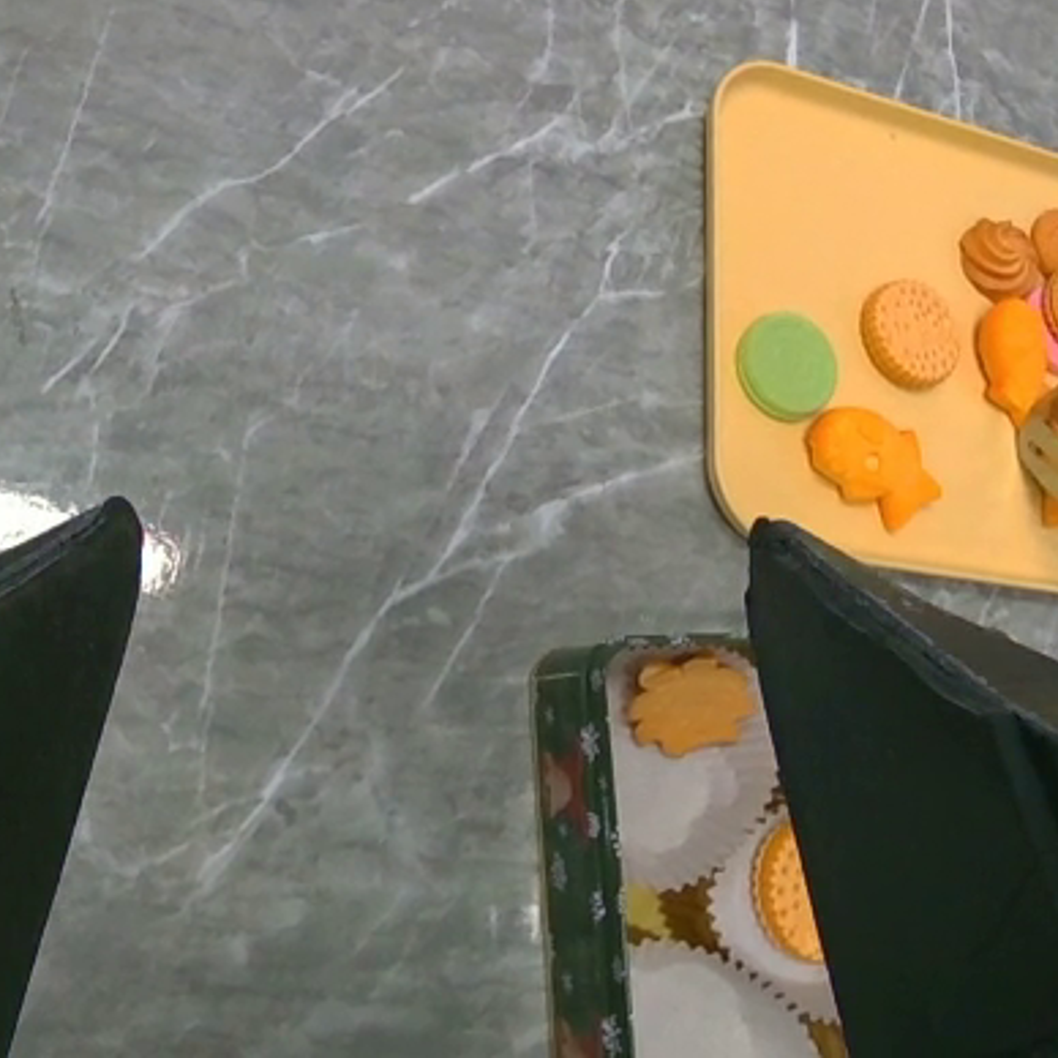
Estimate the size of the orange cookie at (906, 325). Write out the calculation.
True span ≈ 4.8 cm
Endpoints: (889, 282), (930, 386)
Span in the image = √((930 − 889)² + (386 − 282)²) = 112 px
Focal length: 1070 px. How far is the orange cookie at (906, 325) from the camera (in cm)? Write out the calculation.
Distance from the camera = focal length × true span / span in the image = 1070 × 4.8 / 112 = 45.9 cm
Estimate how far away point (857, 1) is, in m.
0.527
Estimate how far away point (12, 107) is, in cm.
36.3
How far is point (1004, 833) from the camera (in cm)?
7.7
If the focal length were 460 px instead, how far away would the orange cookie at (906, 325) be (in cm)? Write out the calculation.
Distance from the camera = focal length × true span / span in the image = 460 × 4.8 / 112 = 19.7 cm
